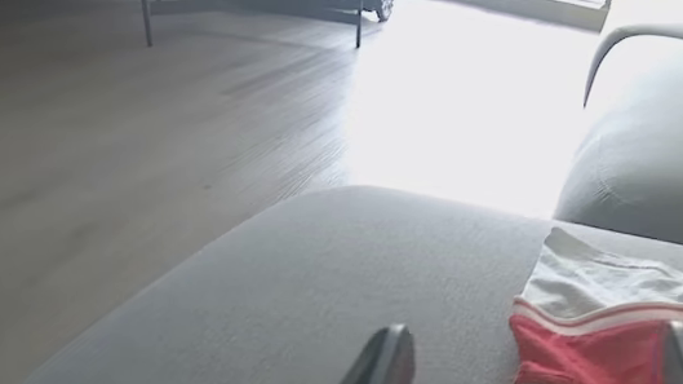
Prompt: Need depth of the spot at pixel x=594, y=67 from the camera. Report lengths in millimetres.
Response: Roughly 1709 mm

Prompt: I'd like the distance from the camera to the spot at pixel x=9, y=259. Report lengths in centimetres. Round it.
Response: Roughly 114 cm

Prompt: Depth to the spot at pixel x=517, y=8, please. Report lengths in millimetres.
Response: Roughly 3805 mm

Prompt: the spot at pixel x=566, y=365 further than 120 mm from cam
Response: Yep

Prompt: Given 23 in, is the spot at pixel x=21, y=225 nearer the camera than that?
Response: Nope

